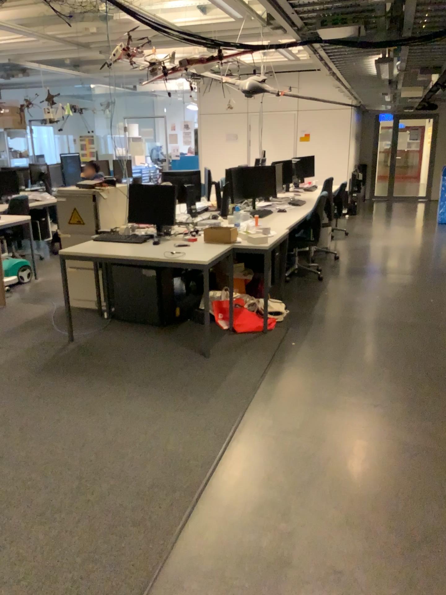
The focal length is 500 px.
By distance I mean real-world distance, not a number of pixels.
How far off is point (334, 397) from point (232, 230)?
1766 millimetres

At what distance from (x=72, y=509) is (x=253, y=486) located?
2.60 feet

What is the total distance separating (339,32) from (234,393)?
225cm

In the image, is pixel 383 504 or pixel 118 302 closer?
pixel 383 504

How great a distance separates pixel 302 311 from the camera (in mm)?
4578

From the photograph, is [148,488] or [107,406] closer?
[148,488]

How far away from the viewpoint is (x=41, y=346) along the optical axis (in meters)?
3.84

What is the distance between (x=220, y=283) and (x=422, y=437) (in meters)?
2.04

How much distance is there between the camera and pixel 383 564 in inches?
72.1

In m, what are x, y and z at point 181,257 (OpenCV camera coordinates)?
(-0.30, -0.24, 3.68)

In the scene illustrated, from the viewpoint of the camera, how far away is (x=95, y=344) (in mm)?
3877

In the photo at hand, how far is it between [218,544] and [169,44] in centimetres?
327

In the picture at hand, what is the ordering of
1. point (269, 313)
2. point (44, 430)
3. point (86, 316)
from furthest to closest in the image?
point (86, 316)
point (269, 313)
point (44, 430)

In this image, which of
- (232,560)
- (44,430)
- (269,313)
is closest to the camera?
(232,560)

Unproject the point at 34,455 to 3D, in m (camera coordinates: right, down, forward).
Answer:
(-0.93, 0.82, 2.48)

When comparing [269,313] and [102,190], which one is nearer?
[269,313]

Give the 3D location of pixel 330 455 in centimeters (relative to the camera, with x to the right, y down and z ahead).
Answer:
(53, 81, 247)

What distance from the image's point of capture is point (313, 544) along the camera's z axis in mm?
1928

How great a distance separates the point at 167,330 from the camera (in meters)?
4.15

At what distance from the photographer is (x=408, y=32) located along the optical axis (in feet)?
10.1

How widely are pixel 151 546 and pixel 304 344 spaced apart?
2216mm

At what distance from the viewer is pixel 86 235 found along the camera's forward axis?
14.5 ft

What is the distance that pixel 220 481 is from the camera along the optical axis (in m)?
2.30
